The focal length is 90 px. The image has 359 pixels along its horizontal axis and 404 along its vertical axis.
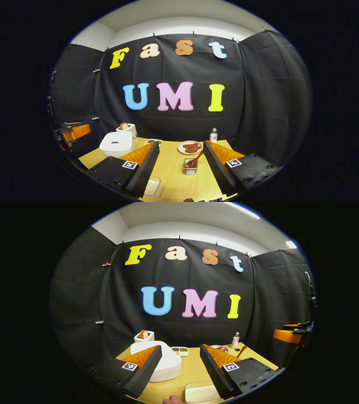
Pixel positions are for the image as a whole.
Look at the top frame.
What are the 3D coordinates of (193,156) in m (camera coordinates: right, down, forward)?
(0.096, 0.440, 0.539)

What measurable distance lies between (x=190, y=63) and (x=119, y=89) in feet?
2.779

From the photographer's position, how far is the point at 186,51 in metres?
0.804

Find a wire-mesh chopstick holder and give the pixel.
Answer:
(190, 172)

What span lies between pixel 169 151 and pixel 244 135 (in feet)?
2.683

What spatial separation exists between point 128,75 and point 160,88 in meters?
0.437

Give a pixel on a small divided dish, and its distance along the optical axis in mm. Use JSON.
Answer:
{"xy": [161, 142], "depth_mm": 756}

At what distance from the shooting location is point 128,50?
0.788 meters

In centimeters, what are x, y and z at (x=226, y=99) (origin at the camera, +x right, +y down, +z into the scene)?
(47.9, -4.8, 83.4)

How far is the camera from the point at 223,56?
0.798 metres

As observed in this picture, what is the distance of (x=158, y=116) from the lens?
35.07 inches

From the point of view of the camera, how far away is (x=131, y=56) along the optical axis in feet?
2.671

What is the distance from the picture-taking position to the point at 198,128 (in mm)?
877

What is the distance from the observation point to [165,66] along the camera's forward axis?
2.701 feet

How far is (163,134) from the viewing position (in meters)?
0.910

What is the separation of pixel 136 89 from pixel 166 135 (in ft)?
2.128

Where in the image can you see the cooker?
[116, 144]

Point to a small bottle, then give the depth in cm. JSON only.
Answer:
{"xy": [214, 135], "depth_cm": 62.4}

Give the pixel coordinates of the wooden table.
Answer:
(174, 171)

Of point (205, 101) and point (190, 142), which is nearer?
point (190, 142)

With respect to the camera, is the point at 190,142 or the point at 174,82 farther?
the point at 174,82
